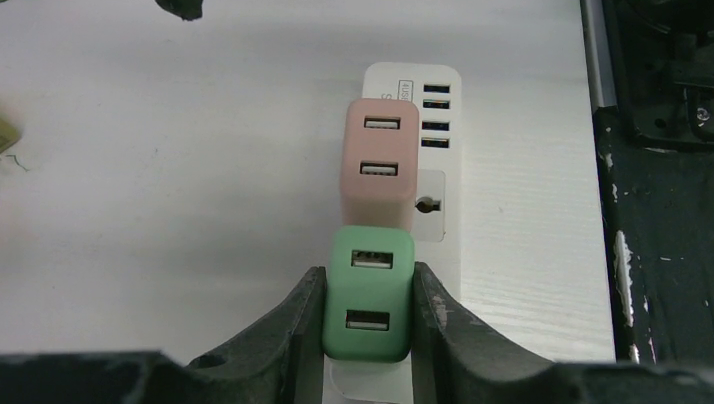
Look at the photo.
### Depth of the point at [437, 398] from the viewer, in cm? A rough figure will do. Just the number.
7

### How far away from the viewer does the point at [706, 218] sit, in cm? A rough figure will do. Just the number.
21

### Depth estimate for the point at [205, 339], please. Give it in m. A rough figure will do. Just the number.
0.19

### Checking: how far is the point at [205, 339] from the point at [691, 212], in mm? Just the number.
247

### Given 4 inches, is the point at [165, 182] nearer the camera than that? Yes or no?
No

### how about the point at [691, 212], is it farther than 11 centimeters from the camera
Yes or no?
Yes

